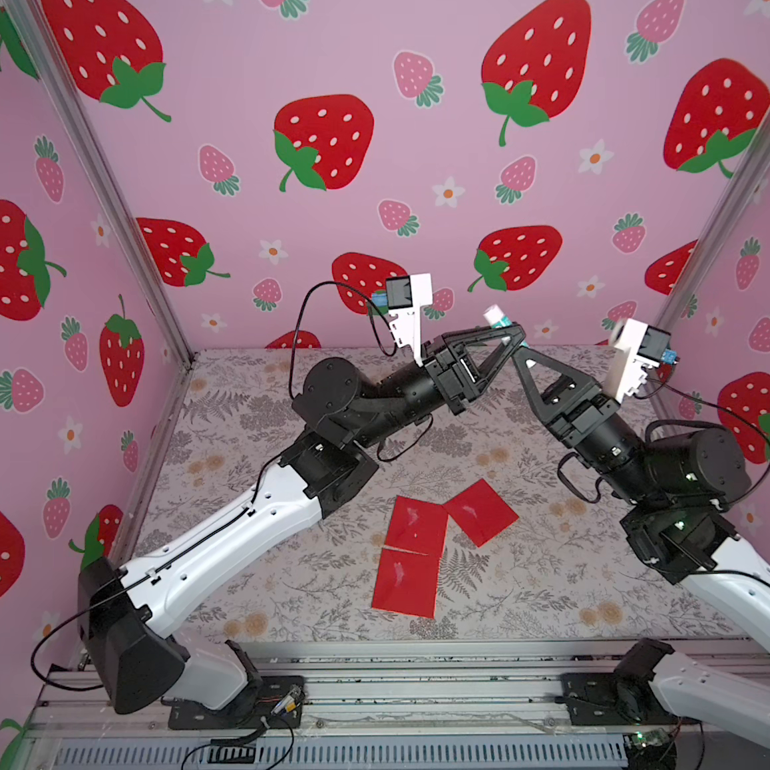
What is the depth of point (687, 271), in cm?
107.0
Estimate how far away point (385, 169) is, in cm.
92.3
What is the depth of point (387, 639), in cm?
81.8
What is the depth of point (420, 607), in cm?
85.0
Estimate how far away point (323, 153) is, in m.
0.902
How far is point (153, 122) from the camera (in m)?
0.848
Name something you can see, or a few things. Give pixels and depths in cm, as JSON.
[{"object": "aluminium base rails", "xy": [379, 706], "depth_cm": 76.4}]
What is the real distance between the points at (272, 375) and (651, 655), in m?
0.936
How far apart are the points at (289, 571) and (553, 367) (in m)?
0.636
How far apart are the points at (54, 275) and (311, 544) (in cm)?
63.5
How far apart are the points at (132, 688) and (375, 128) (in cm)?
88.5
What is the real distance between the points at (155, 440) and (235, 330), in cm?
32.5
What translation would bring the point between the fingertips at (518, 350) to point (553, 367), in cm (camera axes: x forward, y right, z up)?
-1.7, 3.1, -1.9
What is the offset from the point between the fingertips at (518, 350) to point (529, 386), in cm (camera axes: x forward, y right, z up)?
-1.2, 0.8, -3.8
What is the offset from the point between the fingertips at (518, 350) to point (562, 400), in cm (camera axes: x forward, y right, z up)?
-1.6, 3.9, -5.2
